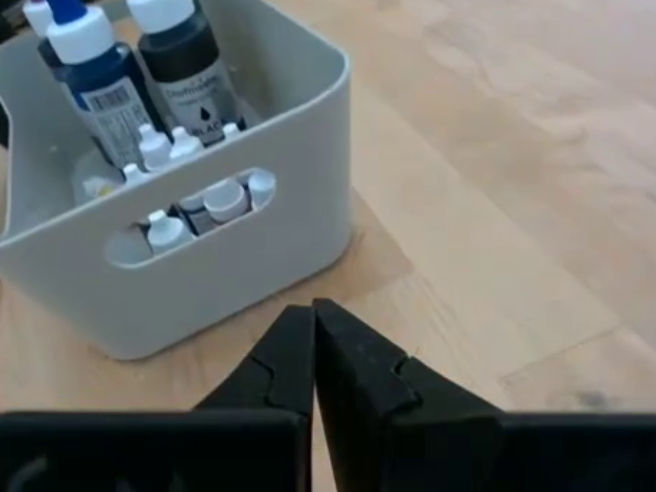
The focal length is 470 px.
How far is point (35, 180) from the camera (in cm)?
22.7
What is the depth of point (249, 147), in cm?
14.4
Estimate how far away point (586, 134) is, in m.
0.219
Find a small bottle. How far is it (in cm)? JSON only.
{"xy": [180, 49], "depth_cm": 21.4}
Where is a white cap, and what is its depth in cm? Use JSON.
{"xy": [230, 195], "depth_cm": 19.6}
